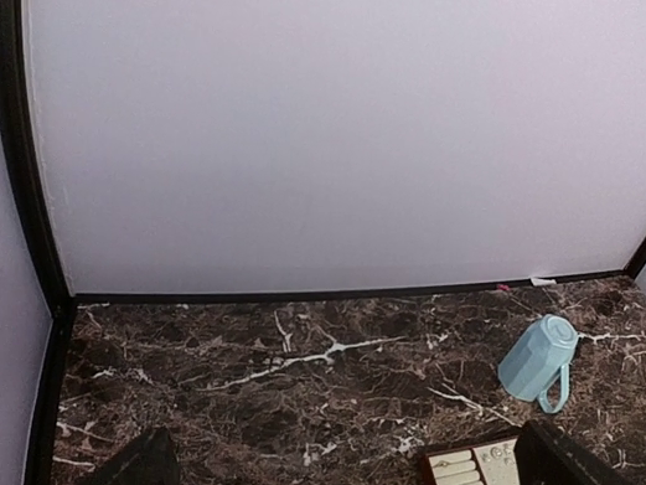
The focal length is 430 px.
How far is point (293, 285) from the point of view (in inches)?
24.94

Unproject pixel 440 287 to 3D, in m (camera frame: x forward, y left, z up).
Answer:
(0.714, -0.203, -0.078)

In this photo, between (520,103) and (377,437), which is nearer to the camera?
(377,437)

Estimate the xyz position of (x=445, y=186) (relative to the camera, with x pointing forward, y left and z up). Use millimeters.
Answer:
(580, -173, 78)

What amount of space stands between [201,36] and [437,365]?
0.500 metres

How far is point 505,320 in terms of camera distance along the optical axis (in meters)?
0.648

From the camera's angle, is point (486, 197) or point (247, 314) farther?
point (486, 197)

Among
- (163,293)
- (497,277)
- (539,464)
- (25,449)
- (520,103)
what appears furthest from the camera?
(497,277)

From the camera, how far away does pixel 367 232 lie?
600mm

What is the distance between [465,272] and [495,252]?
63 mm

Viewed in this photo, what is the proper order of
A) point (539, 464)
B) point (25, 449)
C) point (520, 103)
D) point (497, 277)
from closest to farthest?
point (539, 464), point (25, 449), point (520, 103), point (497, 277)

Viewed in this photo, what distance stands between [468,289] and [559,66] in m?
0.408

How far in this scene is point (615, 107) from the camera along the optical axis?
0.554m

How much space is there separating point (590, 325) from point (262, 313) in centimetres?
58.3

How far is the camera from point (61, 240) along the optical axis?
1.623 ft

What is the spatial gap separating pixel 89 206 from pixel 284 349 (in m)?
0.307

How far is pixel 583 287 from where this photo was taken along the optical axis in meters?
0.759

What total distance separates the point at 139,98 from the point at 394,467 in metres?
0.491

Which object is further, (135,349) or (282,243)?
(282,243)

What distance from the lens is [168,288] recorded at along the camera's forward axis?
1.914 ft

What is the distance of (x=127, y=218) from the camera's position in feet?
1.640

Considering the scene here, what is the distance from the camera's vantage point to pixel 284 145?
488 millimetres

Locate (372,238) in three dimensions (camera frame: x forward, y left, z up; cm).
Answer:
(60.9, -7.1, 0.5)
